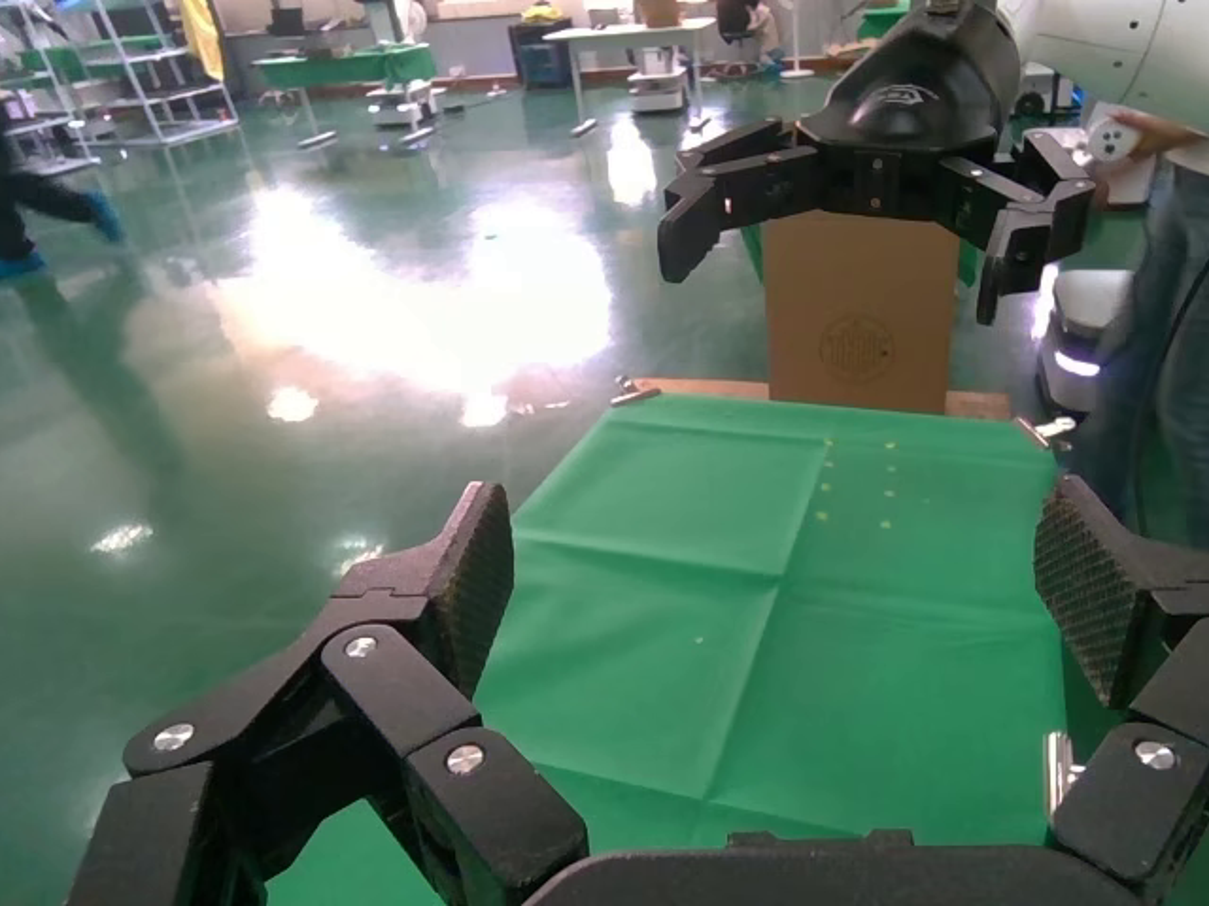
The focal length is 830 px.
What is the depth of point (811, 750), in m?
0.679
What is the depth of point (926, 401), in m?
1.922
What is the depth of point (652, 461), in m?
1.032
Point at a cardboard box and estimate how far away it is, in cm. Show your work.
Location: (860, 272)
Opposite edges: (767, 303), (953, 319)
Apparent span = √((953 - 767)² + (319 - 303)²) = 187 px
Real span ≈ 41.0 cm
Distance = focal length × real span / apparent span = 830 × 41.0 / 187 = 182.0 cm
